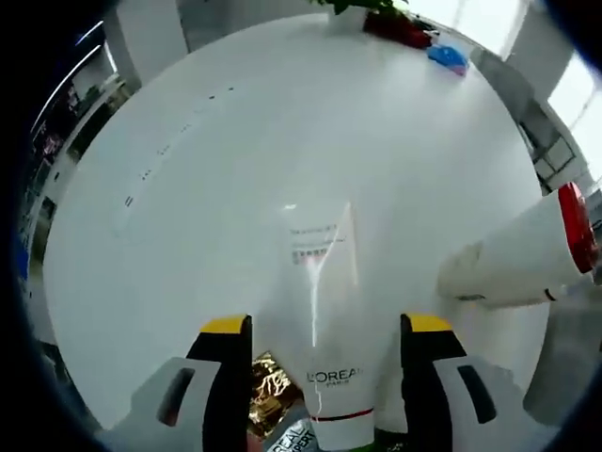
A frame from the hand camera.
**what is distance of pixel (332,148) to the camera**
18.8 cm.

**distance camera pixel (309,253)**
14.8 cm.

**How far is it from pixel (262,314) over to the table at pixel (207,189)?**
12.5 cm.

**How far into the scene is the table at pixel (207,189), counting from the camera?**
16.6 cm.

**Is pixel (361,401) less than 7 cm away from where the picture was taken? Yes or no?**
No.

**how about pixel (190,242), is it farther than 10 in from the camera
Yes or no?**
No.

